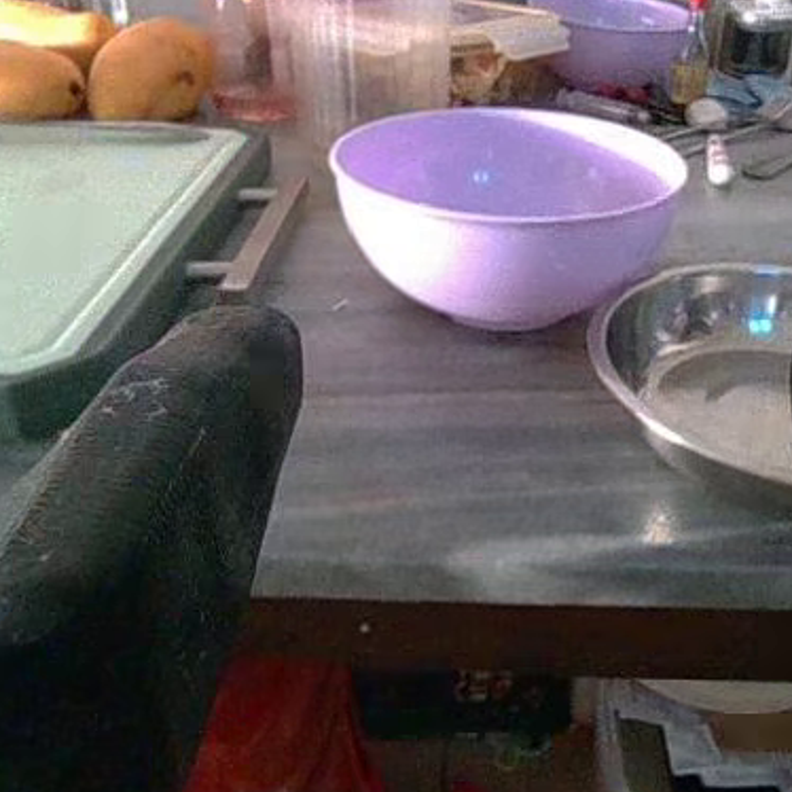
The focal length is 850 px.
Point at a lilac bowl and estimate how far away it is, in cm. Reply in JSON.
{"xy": [509, 221], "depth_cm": 27.9}
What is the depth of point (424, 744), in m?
0.913
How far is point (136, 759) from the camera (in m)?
0.063
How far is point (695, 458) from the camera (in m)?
0.243
